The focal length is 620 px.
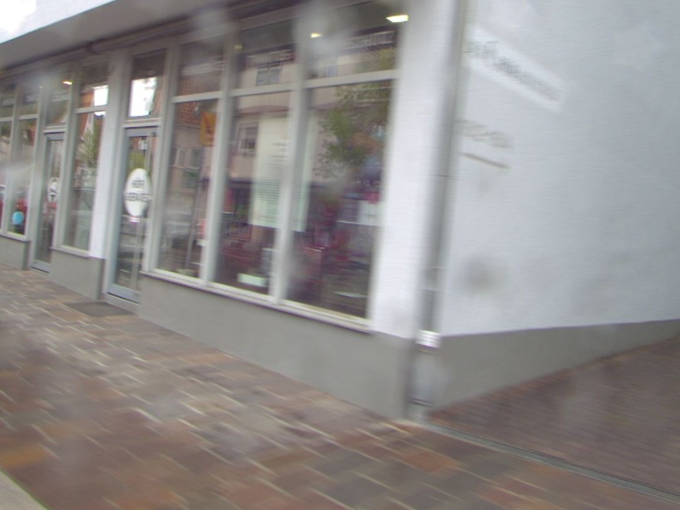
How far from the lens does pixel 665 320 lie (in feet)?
32.3

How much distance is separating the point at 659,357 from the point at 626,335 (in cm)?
56

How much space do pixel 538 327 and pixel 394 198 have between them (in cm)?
251

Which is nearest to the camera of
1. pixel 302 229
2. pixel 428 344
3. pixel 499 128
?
pixel 428 344

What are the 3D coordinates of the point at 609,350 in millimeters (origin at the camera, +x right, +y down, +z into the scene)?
(3364, 1146, 8002)

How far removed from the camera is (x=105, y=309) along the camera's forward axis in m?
7.65

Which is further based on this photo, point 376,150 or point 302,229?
point 302,229

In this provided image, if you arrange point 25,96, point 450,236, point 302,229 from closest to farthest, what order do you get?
1. point 450,236
2. point 302,229
3. point 25,96

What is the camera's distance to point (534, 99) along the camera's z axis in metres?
5.97

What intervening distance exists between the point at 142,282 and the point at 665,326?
778 centimetres

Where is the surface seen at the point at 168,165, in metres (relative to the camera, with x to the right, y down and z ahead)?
(-2.06, -1.04, 7.37)

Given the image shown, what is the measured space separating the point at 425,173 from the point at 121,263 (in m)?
5.10

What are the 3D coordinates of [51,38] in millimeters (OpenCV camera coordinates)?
(-3862, -2788, 8088)

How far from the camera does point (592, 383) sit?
6700mm

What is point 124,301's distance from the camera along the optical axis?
25.8ft

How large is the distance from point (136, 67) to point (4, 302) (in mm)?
3347

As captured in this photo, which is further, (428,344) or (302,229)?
(302,229)

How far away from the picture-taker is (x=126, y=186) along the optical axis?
26.4 ft

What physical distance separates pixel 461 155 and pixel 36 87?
9.44m

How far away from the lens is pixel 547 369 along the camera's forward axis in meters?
6.71

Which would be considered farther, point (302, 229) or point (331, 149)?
point (331, 149)

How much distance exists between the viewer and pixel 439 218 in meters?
4.80

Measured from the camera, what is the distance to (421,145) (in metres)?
4.77
